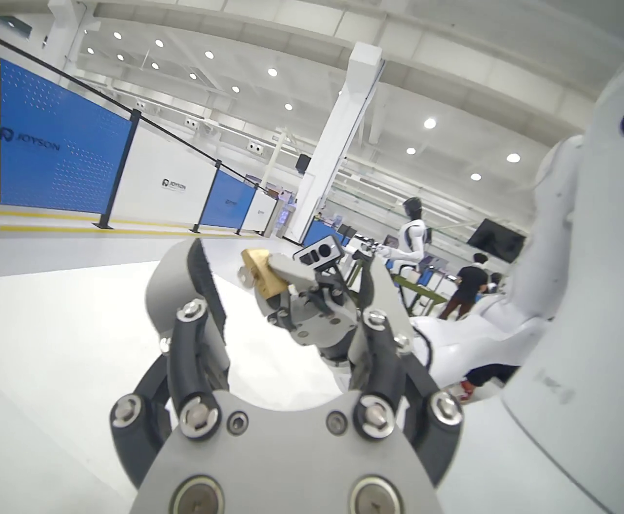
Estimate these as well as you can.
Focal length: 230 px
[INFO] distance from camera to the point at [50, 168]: 1.7 meters
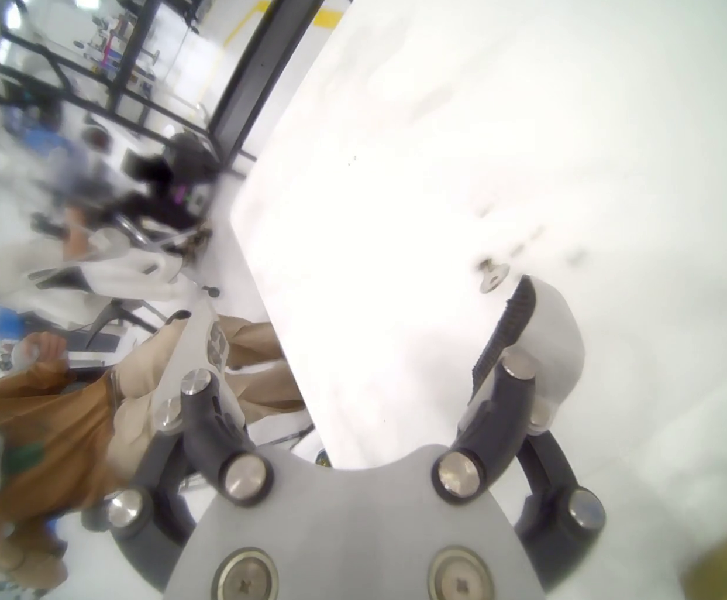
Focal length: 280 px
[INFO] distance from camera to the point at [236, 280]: 1.4 meters
